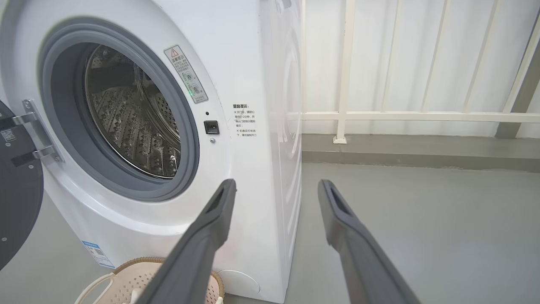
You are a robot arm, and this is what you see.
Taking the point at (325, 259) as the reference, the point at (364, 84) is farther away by 0.428 meters.
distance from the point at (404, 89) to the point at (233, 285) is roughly 1.104 meters
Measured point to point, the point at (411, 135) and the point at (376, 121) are 0.213 meters apart.
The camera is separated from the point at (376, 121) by 1.162 meters.
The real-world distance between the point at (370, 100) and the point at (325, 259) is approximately 0.821 meters.
